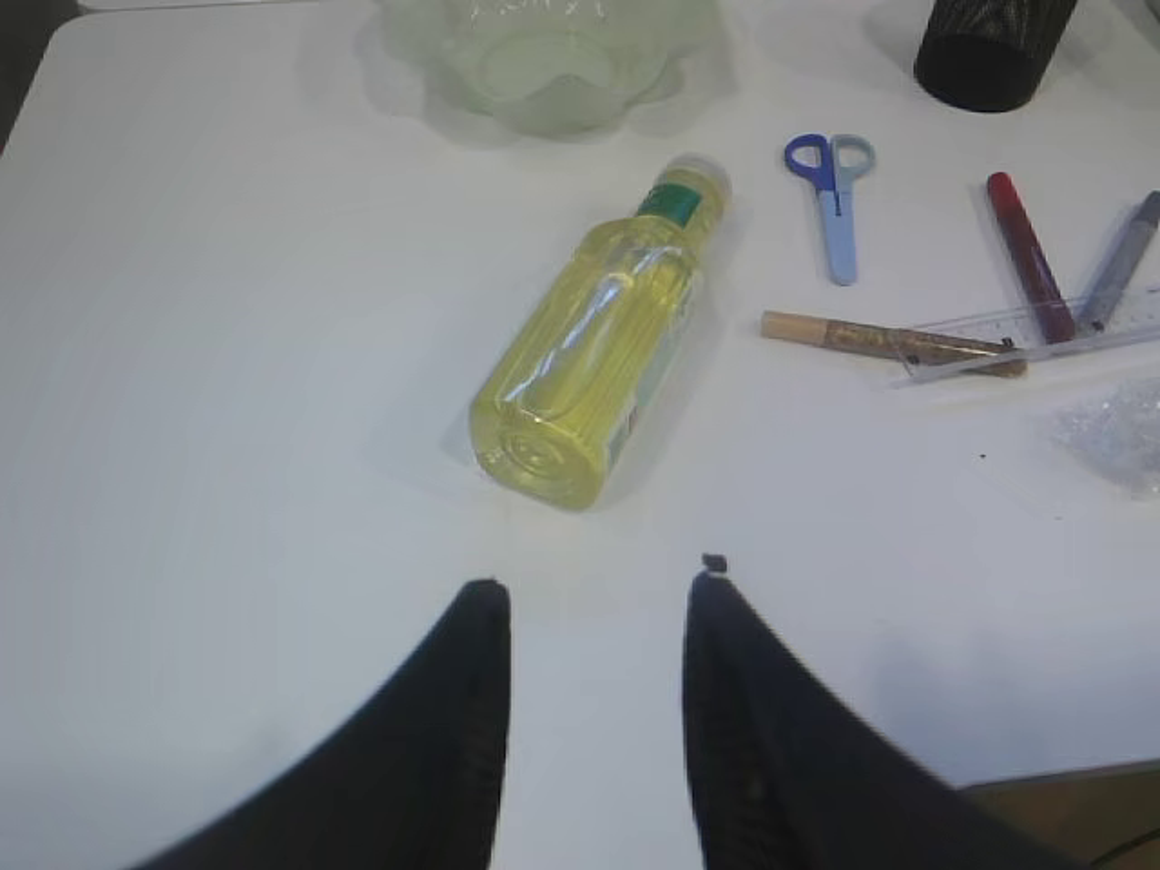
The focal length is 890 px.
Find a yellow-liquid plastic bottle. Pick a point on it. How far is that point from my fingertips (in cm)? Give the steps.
Where the fingertips would meet: at (597, 640), depth: about 12.0 cm
Yellow-liquid plastic bottle: at (557, 408), depth: about 36.0 cm
Forward = object depth - fingertip depth = 36.0 - 12.0 = 24.0 cm
Right of the fingertips: about -1.2 cm
Down from the fingertips: about -3.1 cm
Straight-line distance = sqrt(forward^2 + right^2 + down^2) = sqrt(24.0^2 + (-1.2)^2 + (-3.1)^2) = 24.2 cm
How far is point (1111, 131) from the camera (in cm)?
56.4
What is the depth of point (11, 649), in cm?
35.8
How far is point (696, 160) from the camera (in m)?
0.473
